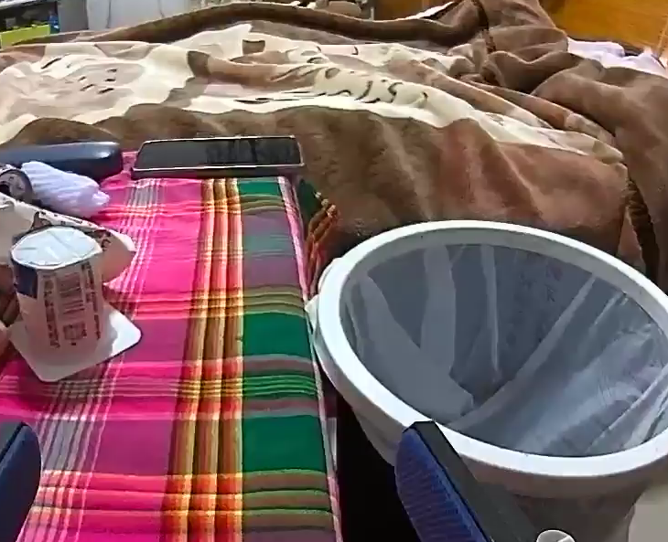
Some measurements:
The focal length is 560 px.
Estimate how far from the lens the phone at (218, 156) is. Answer in metres. Leave out the unit. -> 0.503
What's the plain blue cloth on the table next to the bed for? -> It's not plain blue, it's multicolored plaid.
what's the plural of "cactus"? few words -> Cacti or cactuses
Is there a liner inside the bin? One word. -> Yes
Given 0.2 m, is the white bin at (511, 348) nearer the camera than that? Yes or no? -> No
Could you tell me how far apart the white bin at (511, 348) and the phone at (218, 156) really are, in metres? Leave out the unit. -> 0.305
depth from camera for the spot at (194, 339)
Answer in metres. Leave out the unit. -> 0.285
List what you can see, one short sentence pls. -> A phone, an upside-down white cup-like container, a lined bin, a striped cloth and a brown and cream blanket.
